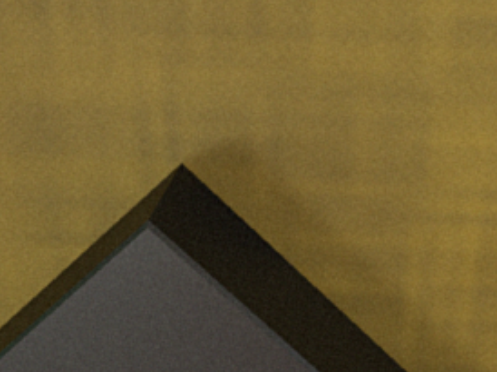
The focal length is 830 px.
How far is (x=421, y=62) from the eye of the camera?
0.15m

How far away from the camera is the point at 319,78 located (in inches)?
5.98

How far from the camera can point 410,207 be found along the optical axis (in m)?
0.16

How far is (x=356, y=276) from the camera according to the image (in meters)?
0.17

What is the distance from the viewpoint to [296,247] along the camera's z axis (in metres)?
0.17

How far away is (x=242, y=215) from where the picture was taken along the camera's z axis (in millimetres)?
167

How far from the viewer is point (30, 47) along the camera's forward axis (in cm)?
15.9

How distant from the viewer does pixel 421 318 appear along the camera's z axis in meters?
0.17

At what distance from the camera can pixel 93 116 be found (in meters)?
0.16
